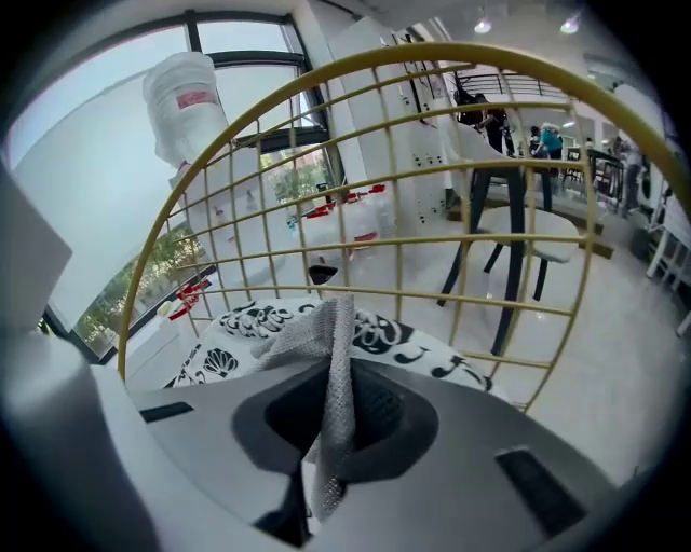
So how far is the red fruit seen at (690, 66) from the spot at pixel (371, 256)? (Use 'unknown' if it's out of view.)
unknown

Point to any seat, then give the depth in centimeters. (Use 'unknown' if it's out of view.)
(233, 322), 15.2 cm

